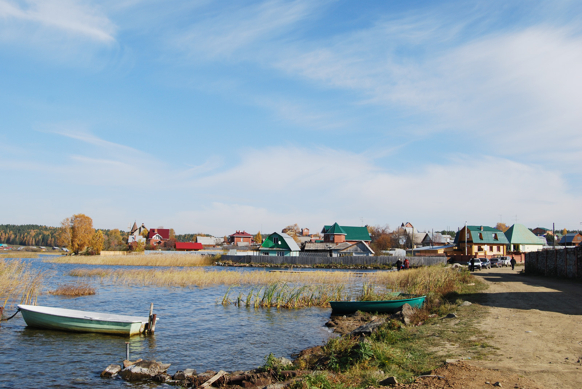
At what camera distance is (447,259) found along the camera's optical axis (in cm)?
7375

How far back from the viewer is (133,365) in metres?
12.7

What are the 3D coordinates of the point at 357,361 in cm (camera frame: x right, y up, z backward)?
(181, -454, -1081)

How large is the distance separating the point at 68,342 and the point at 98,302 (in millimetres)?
11132

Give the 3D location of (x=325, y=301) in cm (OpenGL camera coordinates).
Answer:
(239, -736, -2745)

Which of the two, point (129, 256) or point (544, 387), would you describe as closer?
point (544, 387)

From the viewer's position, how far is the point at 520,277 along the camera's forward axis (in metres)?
36.4

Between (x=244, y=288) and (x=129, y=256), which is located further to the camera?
(x=129, y=256)

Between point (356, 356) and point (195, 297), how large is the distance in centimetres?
2170

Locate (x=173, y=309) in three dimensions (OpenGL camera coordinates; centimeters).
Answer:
(-741, -726, -2511)

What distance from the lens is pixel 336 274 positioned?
4347 centimetres

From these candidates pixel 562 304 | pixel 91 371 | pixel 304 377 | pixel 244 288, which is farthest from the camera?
pixel 244 288

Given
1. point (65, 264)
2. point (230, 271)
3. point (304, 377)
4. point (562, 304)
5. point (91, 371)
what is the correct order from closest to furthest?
1. point (304, 377)
2. point (91, 371)
3. point (562, 304)
4. point (230, 271)
5. point (65, 264)

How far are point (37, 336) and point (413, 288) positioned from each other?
21.4 metres

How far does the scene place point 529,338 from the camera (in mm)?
12438

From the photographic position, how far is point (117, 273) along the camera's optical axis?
43938 mm

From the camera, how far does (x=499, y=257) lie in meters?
66.1

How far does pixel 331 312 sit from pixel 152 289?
17467 millimetres

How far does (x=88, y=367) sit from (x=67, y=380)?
1.28 meters

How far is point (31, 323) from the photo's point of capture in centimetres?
1839

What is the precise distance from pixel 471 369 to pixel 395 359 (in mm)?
1960

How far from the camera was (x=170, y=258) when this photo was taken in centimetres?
7319

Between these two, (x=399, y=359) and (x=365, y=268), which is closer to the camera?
(x=399, y=359)
